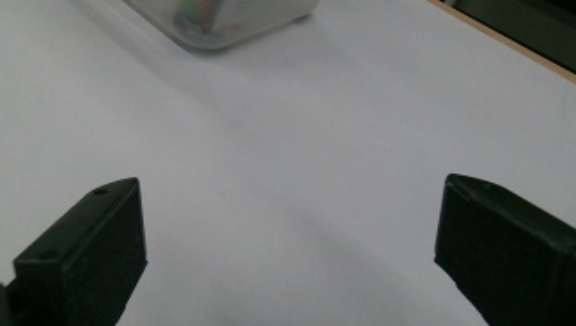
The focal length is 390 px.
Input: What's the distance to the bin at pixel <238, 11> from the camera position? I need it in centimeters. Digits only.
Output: 22.3
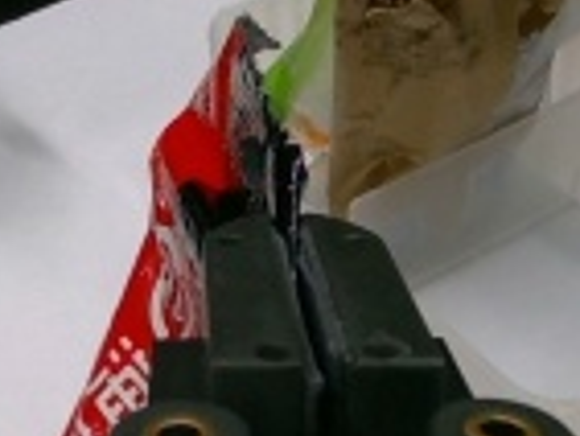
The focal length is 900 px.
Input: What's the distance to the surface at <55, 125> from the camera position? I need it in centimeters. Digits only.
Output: 50.8
